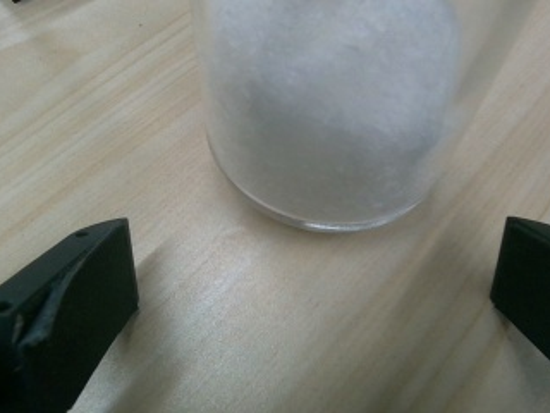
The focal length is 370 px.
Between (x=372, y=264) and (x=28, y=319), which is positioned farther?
(x=372, y=264)

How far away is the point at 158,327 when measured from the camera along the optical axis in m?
0.103

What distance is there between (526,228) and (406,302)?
0.124ft

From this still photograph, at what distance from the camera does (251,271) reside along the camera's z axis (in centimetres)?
10.9

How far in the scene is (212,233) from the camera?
0.384 feet

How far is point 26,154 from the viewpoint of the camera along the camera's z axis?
0.132m

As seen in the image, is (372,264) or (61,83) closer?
(372,264)

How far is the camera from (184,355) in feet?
0.326

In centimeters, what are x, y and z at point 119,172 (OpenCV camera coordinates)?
(-5.3, -1.1, 12.6)

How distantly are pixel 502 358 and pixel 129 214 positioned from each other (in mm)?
114

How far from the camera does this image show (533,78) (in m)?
0.141

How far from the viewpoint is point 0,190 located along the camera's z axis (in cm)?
12.4

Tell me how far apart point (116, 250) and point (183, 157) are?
56 millimetres

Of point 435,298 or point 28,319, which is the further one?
point 435,298

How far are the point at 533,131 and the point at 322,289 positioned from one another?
95 mm

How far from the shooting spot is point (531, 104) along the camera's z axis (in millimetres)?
135

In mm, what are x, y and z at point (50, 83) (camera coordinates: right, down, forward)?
(-90, -50, 150)
